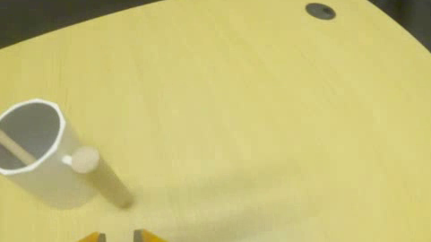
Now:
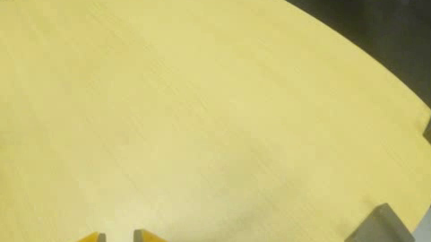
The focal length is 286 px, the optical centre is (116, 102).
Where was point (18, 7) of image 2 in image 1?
[204, 13]
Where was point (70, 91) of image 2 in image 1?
[288, 143]
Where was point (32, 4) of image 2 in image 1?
[223, 15]
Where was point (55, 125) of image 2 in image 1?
[268, 181]
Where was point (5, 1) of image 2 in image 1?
[184, 1]
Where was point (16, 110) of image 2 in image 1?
[217, 148]
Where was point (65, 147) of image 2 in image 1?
[279, 212]
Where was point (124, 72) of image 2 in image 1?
[345, 135]
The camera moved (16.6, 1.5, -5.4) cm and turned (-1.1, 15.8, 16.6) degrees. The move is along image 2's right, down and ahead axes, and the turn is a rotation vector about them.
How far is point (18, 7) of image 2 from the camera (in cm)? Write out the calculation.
Match in image 1: (204, 13)
Lens distortion: too large to triangulate
Estimated depth: about 53.1 cm
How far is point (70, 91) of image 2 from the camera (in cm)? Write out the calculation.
Match in image 1: (288, 143)
Lens distortion: too large to triangulate
Estimated depth: about 35.2 cm
